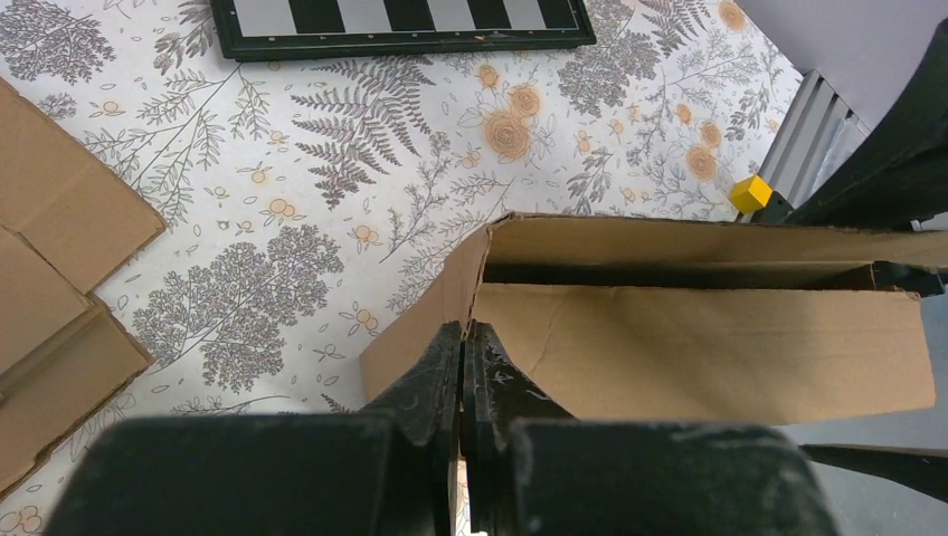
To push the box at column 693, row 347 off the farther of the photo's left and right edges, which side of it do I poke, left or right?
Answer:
right
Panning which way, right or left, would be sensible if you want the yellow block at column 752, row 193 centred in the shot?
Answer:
right
